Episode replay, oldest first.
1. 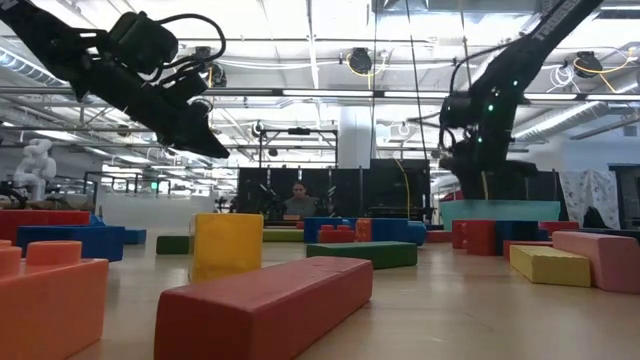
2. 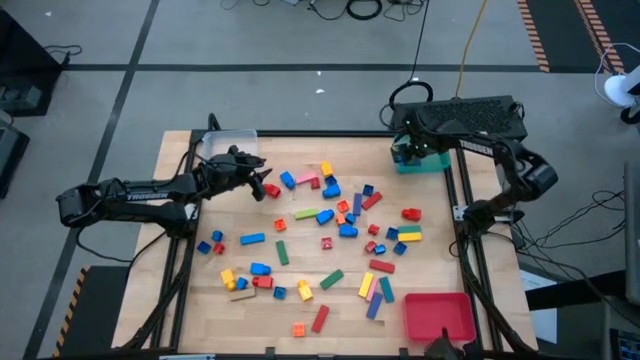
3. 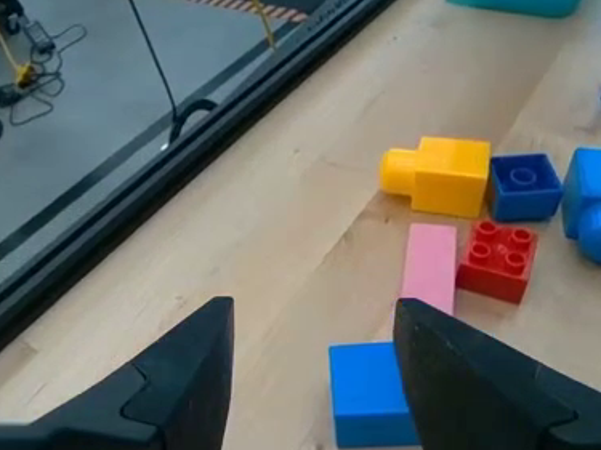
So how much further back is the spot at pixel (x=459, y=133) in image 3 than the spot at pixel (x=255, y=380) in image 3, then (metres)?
0.115 metres.
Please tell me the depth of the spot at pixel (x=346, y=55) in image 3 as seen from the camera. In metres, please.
0.439 metres.
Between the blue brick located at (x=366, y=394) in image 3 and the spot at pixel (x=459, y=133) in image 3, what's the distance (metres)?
0.216 metres.
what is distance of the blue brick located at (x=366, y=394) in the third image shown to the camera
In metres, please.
0.198 metres.
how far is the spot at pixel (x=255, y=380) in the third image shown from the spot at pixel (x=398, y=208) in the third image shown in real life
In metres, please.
0.133 metres.
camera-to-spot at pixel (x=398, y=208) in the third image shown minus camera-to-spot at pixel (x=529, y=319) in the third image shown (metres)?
0.059 metres.
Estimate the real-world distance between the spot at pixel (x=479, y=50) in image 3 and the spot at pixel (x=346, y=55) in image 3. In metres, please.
0.105 metres.
